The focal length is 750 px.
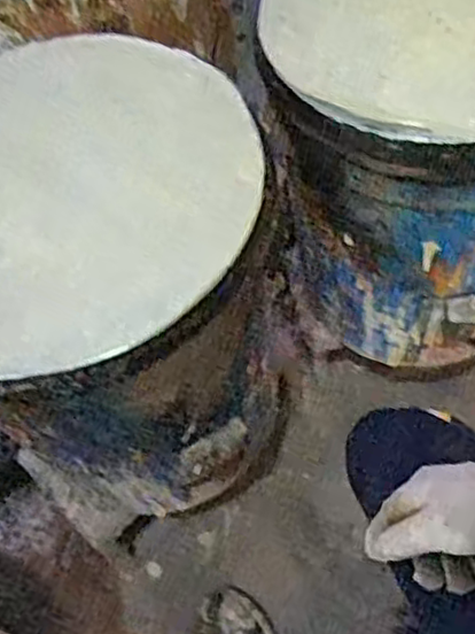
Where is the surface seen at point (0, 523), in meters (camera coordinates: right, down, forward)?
(-0.382, 0.333, 1.261)

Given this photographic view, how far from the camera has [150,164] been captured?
706 mm

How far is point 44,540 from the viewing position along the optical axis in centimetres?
125.1

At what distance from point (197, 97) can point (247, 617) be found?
72.6 cm

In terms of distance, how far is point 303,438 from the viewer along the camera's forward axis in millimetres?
1287

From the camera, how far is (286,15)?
773mm

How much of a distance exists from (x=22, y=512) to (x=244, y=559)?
0.38 meters

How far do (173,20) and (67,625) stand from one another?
0.89 m

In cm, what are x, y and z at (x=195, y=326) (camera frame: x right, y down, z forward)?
(-3.6, 0.8, 65.4)

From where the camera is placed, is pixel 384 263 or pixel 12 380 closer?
pixel 12 380

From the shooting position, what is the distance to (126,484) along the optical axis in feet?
3.03

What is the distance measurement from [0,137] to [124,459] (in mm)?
370

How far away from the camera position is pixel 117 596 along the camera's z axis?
3.898 feet

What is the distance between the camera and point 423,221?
78.6 cm

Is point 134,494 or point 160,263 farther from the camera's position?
point 134,494

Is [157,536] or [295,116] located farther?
[157,536]

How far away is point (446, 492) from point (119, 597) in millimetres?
805

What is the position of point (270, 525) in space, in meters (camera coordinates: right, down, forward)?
(0.054, 0.333, 1.209)

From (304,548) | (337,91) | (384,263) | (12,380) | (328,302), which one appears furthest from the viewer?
(304,548)

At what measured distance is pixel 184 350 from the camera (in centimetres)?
68.4

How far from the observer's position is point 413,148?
0.68 metres

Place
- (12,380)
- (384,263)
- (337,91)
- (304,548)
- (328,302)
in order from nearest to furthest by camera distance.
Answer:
(12,380) → (337,91) → (384,263) → (328,302) → (304,548)

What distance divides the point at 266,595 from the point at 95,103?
798 millimetres
